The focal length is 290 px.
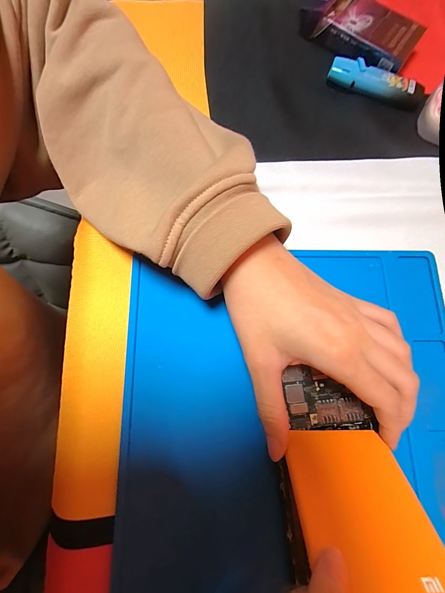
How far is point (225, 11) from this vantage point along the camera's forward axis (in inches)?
11.17

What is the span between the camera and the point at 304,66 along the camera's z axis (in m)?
0.271

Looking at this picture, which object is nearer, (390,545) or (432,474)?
(390,545)

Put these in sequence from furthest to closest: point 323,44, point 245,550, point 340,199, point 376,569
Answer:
point 323,44 > point 340,199 > point 245,550 > point 376,569

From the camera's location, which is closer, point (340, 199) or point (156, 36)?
point (340, 199)

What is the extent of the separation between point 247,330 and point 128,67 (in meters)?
0.182

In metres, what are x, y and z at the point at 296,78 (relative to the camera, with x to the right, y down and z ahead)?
(0.069, -0.203, 0.268)

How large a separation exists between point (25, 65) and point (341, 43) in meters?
0.255

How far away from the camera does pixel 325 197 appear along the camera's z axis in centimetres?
23.3

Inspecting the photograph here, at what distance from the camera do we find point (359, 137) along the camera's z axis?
0.250m

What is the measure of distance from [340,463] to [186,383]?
10.2cm

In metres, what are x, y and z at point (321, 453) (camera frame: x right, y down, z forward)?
(0.058, 0.092, 0.168)

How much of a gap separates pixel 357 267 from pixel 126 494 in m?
0.220

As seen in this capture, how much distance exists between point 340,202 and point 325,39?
0.530 feet

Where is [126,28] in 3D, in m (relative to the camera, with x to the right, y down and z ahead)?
(-0.065, -0.180, 0.193)

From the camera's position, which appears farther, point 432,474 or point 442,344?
point 442,344

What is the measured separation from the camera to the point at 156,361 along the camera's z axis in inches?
7.64

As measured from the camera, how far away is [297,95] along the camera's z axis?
26.1cm

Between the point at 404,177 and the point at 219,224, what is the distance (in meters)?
0.184

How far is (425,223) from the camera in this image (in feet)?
0.745

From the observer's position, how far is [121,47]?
18.2cm

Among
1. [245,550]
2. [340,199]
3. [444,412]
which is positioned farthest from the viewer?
[340,199]

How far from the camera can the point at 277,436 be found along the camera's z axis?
0.169 meters
